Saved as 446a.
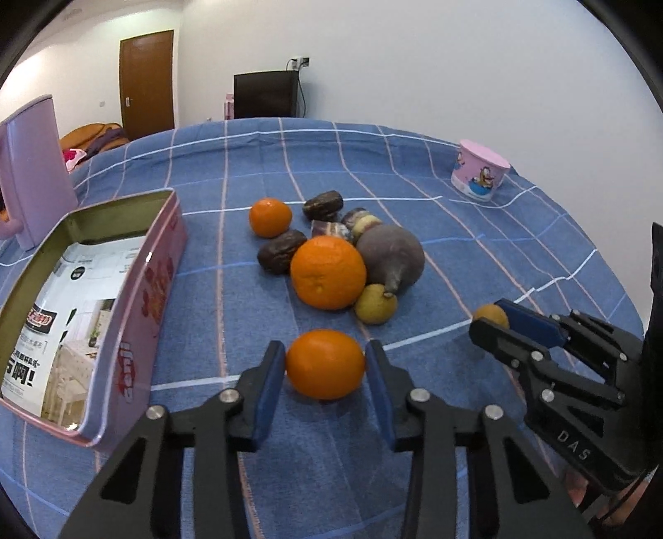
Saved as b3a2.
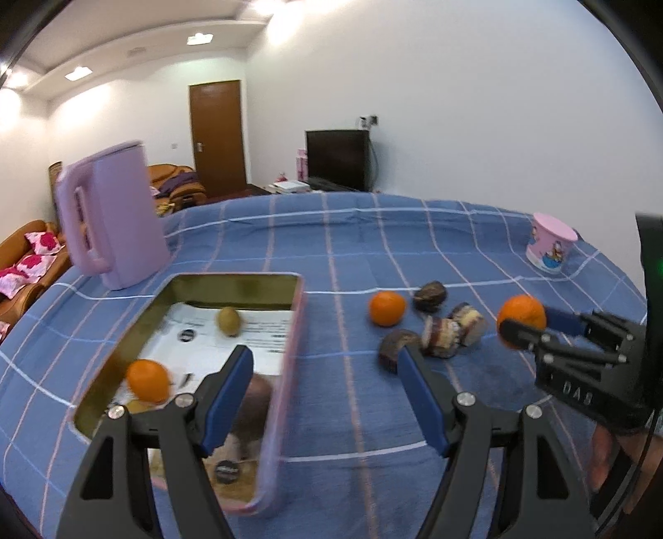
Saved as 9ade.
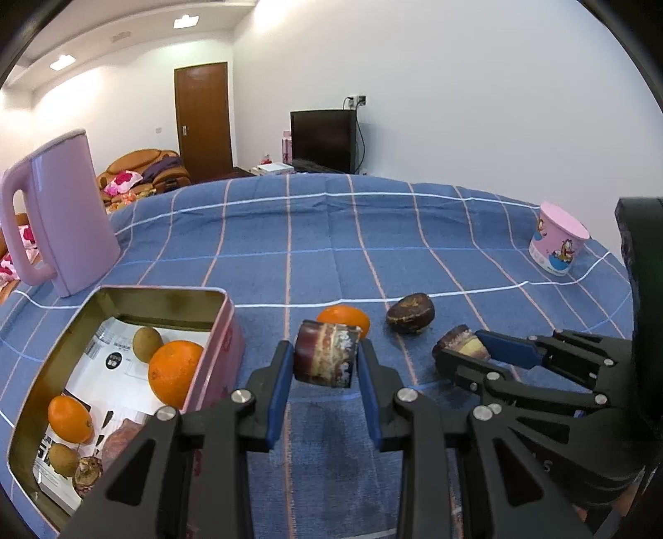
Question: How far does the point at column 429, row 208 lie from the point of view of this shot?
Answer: about 13.0 inches

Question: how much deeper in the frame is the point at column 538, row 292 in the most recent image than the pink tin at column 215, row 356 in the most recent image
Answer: about 3.9 inches

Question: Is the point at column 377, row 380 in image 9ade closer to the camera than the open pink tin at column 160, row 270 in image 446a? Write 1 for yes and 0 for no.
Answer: 1

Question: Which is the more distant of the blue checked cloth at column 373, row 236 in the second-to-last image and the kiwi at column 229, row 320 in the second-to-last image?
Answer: the blue checked cloth

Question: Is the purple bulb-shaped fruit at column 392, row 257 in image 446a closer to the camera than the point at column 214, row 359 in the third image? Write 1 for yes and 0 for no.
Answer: 0

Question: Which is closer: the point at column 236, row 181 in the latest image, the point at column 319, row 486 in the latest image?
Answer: the point at column 319, row 486 in the latest image

